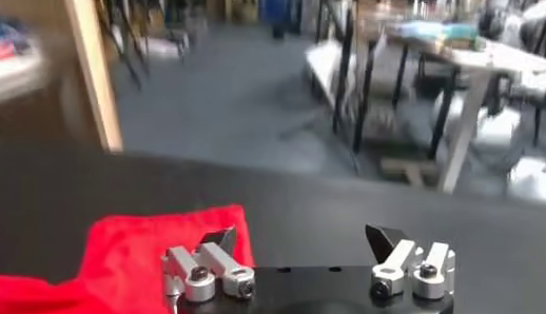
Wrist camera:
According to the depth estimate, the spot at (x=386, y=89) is 3.39 m from the camera.
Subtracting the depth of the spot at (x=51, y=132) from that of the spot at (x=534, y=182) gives 0.37 m.
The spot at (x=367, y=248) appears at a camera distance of 0.34 m.
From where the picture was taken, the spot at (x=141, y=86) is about 3.17 m away.
